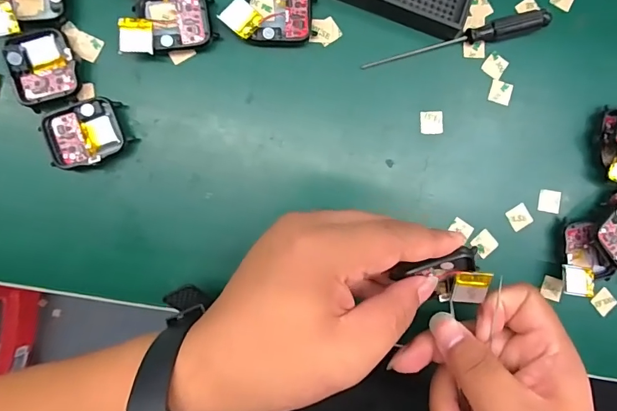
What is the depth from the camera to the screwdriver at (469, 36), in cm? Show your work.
Opposite edges: (362, 65), (551, 17)
Actual size across the view ≈ 13.2 cm
Size in the image = √((551 − 362)² + (65 − 17)²) = 195 px
Focal length ≈ 430 px
Depth = focal length × actual size ÷ size in the image = 430 × 13.2 ÷ 195 = 29.1 cm
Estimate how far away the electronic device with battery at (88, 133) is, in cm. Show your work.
Opposite edges: (44, 136), (122, 106)
Actual size across the view ≈ 5.2 cm
Size in the image = √((122 − 44)² + (136 − 106)²) = 84 px
Depth = focal length × actual size ÷ size in the image = 430 × 5.2 ÷ 84 = 26.6 cm
